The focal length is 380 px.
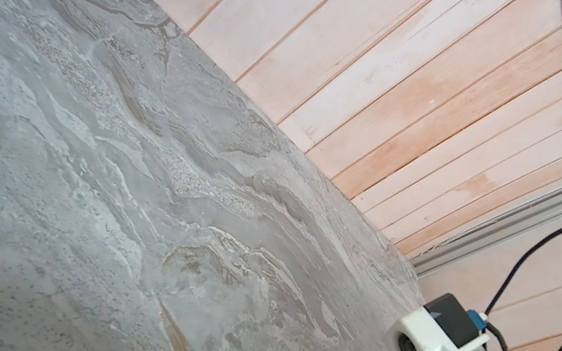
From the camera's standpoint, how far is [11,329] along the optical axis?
0.14 m

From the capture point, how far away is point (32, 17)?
234 mm

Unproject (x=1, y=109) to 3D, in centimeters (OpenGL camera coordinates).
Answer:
(-12.8, 2.6, -18.8)

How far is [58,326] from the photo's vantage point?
0.504 feet

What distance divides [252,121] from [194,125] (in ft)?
0.34

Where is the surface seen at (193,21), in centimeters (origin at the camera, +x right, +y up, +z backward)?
(-8.7, 14.0, -41.7)

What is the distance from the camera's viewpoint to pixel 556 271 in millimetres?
648

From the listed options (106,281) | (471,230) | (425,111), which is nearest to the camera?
(106,281)

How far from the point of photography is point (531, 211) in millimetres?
701

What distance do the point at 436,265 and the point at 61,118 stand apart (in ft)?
2.43

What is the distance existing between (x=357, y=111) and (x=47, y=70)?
376 mm

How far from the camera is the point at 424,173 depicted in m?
0.62

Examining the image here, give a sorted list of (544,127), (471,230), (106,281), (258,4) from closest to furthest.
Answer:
(106,281)
(258,4)
(544,127)
(471,230)

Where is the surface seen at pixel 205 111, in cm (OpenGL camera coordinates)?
(-6.4, 4.7, -34.1)

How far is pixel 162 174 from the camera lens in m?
0.26

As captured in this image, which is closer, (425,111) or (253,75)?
(253,75)

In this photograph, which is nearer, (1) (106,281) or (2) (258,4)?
(1) (106,281)

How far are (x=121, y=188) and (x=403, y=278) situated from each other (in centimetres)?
54.0

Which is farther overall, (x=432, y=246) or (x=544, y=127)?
(x=432, y=246)

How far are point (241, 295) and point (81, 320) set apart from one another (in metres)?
0.11

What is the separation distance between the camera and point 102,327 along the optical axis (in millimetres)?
168

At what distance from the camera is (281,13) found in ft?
1.39

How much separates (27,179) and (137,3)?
0.20 meters
